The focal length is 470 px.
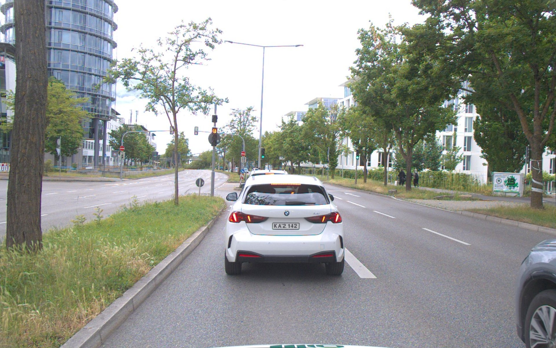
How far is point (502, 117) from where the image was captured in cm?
3544

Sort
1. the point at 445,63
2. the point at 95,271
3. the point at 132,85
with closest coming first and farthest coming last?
the point at 95,271 < the point at 132,85 < the point at 445,63

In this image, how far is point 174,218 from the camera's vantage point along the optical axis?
1263 centimetres

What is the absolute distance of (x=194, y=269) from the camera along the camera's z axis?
7.40m

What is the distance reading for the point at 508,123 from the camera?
30673mm

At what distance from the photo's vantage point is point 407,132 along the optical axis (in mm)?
33281

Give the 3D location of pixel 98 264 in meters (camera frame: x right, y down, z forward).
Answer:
(-2.46, 1.18, 6.24)

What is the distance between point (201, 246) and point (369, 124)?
3200 centimetres

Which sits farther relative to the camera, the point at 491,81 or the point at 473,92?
the point at 491,81

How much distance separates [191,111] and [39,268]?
1013 centimetres

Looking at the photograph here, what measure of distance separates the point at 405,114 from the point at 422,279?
1019 inches

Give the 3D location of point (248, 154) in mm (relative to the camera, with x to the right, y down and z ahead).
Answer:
(-4682, -2252, 64661)

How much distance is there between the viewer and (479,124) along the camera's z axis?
109ft

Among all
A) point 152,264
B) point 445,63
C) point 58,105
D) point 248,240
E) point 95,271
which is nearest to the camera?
point 95,271

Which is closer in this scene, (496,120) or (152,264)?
(152,264)

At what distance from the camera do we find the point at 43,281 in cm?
517

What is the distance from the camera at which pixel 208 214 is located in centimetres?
1375

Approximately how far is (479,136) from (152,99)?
25.5 metres

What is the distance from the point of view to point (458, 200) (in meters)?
26.3

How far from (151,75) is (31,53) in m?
8.44

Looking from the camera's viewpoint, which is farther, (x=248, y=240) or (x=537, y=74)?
(x=537, y=74)

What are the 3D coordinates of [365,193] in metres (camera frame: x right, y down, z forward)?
(5.76, 1.51, 32.66)

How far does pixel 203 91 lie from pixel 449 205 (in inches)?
523
